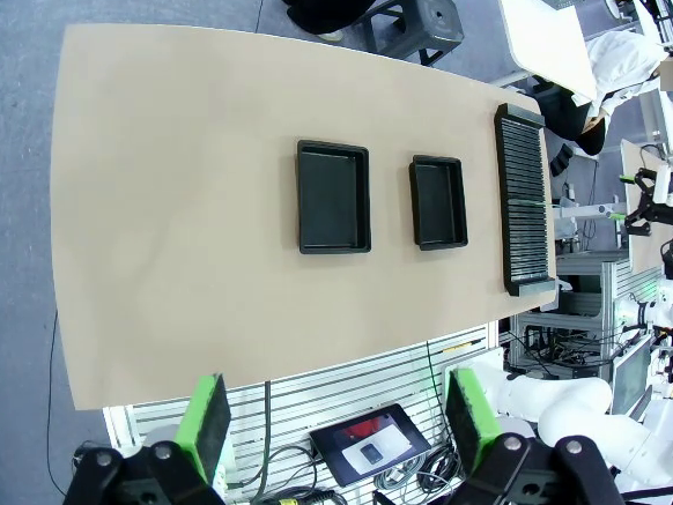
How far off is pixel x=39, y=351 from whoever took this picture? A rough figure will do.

~116 cm.

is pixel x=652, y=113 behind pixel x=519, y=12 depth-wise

Yes.

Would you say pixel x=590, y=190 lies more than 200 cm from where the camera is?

Yes.

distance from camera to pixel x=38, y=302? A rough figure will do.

~117 cm.

